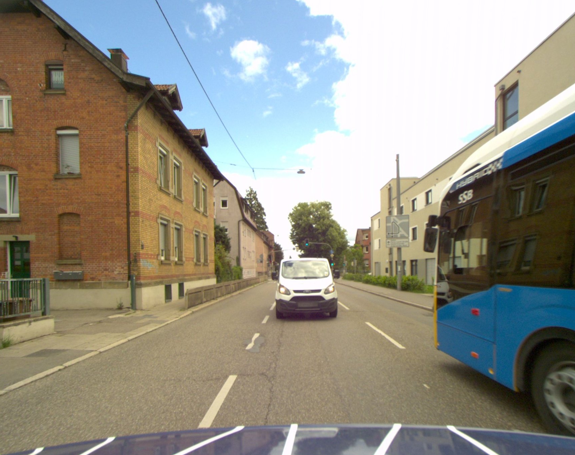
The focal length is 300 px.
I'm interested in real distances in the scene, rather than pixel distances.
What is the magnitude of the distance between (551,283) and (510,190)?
1.02m

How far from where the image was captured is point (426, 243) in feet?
90.8

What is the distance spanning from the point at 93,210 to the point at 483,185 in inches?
509

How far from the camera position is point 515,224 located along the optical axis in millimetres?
3089

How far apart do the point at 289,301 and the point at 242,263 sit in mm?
25930

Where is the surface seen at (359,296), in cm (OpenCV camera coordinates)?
(443, 425, 1826)

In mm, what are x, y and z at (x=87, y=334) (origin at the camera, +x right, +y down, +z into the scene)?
(-5431, 2901, 8072)

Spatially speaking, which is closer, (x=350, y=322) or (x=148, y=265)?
(x=350, y=322)

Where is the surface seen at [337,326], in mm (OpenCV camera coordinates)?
(1451, 2853, 8419)

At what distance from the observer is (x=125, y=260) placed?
11.9m

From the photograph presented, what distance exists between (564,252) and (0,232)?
16.4 meters

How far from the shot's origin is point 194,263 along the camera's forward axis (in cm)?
1816

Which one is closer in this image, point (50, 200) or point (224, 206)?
point (50, 200)

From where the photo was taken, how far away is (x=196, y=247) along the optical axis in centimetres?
1946

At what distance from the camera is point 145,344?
23.6 ft

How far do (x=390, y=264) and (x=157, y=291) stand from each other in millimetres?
31575

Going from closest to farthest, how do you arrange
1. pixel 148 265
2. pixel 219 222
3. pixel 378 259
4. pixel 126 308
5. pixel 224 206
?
pixel 126 308, pixel 148 265, pixel 219 222, pixel 224 206, pixel 378 259

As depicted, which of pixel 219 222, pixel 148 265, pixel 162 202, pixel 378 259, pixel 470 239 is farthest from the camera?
pixel 378 259

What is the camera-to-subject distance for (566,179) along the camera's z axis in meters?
2.51

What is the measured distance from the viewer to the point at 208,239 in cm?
2137

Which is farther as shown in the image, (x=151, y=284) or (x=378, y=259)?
(x=378, y=259)

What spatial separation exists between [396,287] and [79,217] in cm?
1900

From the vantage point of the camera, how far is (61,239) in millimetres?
12154
